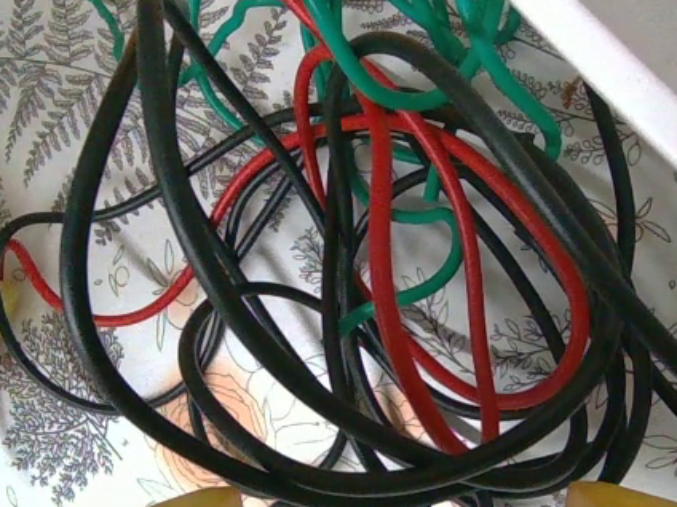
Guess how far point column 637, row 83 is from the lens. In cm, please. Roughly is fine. 7
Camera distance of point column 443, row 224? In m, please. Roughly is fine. 0.15
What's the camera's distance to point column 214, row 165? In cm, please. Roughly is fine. 18
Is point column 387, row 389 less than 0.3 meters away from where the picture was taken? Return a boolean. True
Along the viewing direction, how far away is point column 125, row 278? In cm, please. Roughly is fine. 20
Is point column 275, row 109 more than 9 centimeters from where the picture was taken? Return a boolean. True
